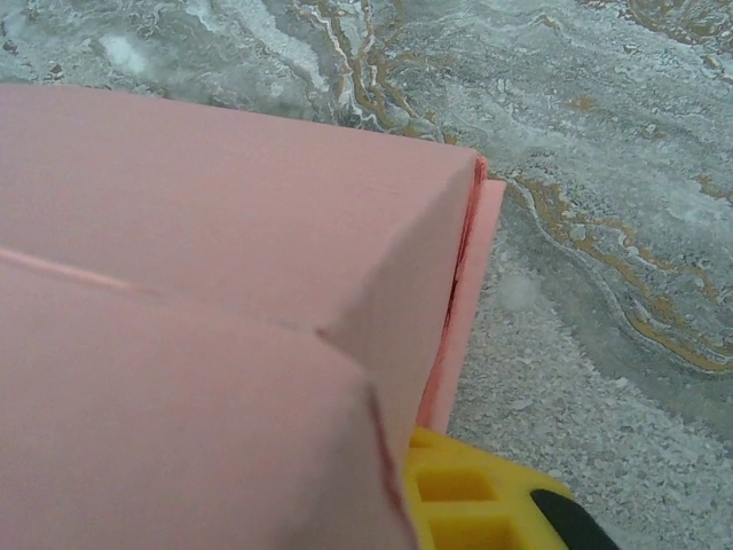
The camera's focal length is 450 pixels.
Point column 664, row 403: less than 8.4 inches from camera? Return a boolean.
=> True
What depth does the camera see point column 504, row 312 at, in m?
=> ~0.142 metres
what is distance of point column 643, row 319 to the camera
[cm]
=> ~13.5 centimetres
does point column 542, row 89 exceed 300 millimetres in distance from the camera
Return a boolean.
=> False
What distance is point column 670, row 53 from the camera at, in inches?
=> ~6.3 inches
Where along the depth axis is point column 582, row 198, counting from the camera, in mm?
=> ~149 millimetres
